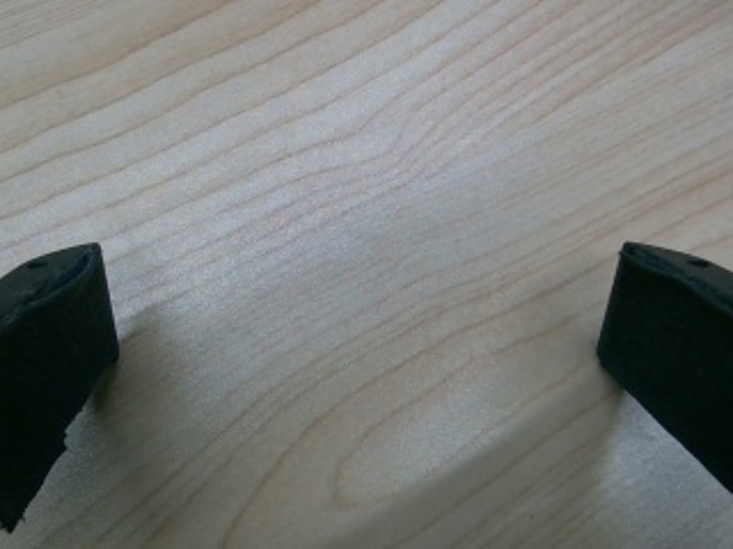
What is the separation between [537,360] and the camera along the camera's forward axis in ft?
0.32

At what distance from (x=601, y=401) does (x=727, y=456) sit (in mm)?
29

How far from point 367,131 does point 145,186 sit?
51 millimetres

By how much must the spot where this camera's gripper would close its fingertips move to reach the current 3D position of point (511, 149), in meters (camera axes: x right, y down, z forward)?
(0.033, -0.031, 0.005)

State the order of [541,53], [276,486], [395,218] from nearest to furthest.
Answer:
[276,486] → [395,218] → [541,53]

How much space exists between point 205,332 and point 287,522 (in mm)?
37

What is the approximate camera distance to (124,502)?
8.1 centimetres

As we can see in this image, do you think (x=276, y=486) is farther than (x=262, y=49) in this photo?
No

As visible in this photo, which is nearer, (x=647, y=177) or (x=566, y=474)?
(x=566, y=474)

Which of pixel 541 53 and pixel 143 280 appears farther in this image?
pixel 541 53

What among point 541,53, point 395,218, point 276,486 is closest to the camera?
point 276,486

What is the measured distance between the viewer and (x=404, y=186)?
0.361 ft

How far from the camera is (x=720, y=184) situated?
0.387ft

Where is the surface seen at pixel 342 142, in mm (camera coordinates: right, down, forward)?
(-6, -30, 113)

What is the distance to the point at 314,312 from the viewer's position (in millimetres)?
97

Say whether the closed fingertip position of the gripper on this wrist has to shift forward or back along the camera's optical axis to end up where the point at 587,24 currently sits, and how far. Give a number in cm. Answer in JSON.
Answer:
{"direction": "forward", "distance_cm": 2.2}

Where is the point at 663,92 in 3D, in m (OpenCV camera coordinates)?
(0.072, -0.044, 0.127)

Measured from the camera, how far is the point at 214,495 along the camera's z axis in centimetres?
8.3

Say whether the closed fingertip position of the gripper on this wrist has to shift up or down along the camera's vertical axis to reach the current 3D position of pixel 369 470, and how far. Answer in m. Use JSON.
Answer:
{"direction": "down", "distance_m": 0.032}

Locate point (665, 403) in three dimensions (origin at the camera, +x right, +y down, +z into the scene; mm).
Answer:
(43, 19, 76)

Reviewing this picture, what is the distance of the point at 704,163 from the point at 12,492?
14.5 centimetres

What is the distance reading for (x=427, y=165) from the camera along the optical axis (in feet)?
0.37

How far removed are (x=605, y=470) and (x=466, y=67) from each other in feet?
0.31

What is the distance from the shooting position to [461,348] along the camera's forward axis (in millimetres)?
97

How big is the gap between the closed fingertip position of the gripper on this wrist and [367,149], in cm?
3.0

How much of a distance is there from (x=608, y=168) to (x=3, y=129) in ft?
0.45

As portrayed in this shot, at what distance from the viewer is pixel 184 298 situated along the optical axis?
0.314 feet
